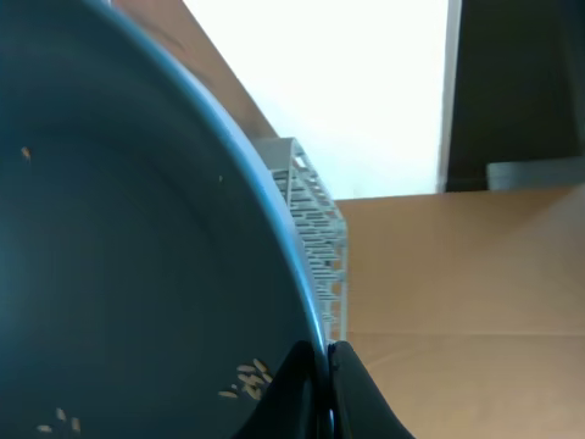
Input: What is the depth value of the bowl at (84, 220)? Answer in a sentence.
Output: From the lens, the bowl at (84, 220) is about 13.1 cm away.
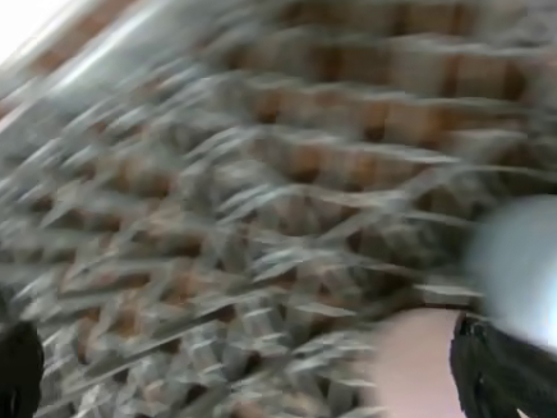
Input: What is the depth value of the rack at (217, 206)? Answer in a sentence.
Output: From the lens, the rack at (217, 206) is about 31.5 cm away.
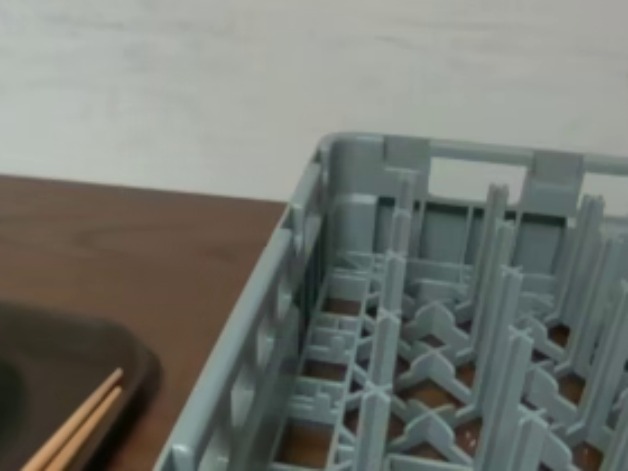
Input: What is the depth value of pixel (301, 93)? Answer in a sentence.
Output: From the lens, pixel (301, 93) is about 57.8 cm away.
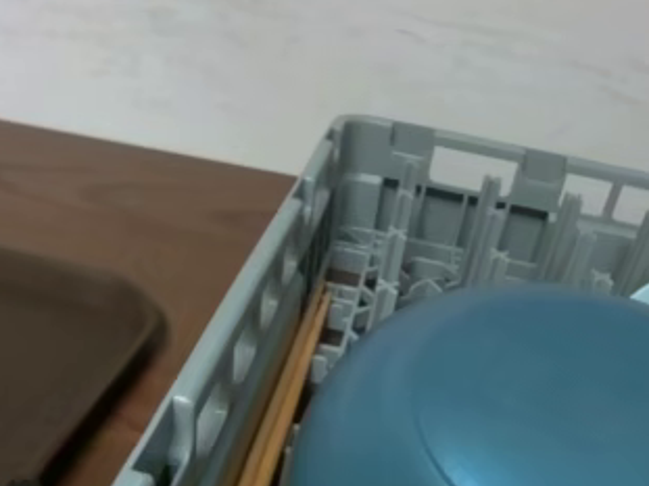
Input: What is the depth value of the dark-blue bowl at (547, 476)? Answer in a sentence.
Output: From the lens, the dark-blue bowl at (547, 476) is about 17.8 cm away.
